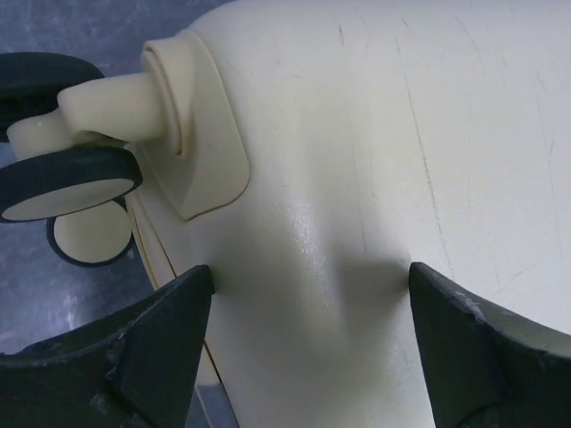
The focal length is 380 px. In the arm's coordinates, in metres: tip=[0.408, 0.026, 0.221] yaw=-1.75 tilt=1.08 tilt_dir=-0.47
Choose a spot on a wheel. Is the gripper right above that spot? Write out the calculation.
Wheel: at (67, 182)
Where the gripper would land: (308, 269)
Error right in the image ≈ -0.084 m
Error up in the image ≈ 0.031 m
Image right, in the arm's axes = (cos(yaw), sin(yaw)) = (cos(-1.75), sin(-1.75)) = (-0.178, -0.984)
Image up, in the arm's axes = (-sin(yaw), cos(yaw)) = (0.984, -0.178)
Move = error right × image right + error up × image up = -0.084 × (-0.178, -0.984) + 0.031 × (0.984, -0.178) = (0.045, 0.077) m
Goal = tip + move = (0.408, 0.026) + (0.045, 0.077) = (0.453, 0.103) m
Length of the move = √(0.045² + 0.077²) = 0.089 m
Lined up (within 0.02 m)? 0.089 ≥ 0.02, so no
